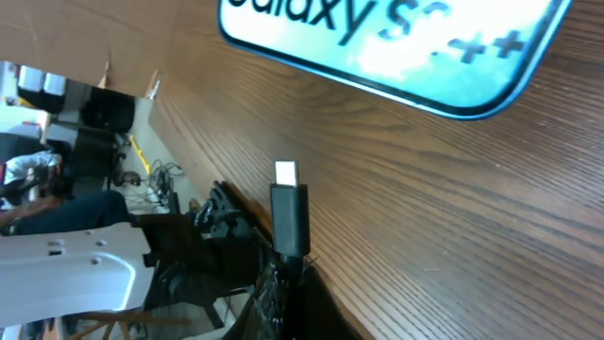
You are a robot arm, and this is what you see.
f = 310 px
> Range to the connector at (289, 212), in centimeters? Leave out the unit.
8.7
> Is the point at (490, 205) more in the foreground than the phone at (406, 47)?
No.
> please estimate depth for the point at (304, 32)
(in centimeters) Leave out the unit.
6.7
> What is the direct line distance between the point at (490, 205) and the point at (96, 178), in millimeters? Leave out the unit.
4392
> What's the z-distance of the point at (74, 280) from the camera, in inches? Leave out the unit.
9.2
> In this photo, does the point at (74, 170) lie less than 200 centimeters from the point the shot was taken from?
No.
